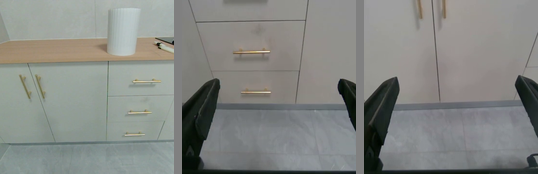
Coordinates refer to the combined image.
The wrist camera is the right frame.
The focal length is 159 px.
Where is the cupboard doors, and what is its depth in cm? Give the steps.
Position in the image: (486, 48)
Edges: (437, 50), (530, 50)
Size in pixels = 530 − 437 = 93 px
Real size ≈ 39.1 cm
Depth = focal length × real size / size in pixels = 159 × 39.1 / 93 = 66.8 cm
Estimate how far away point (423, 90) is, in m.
0.794
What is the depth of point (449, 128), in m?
0.897
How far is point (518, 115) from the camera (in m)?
0.944
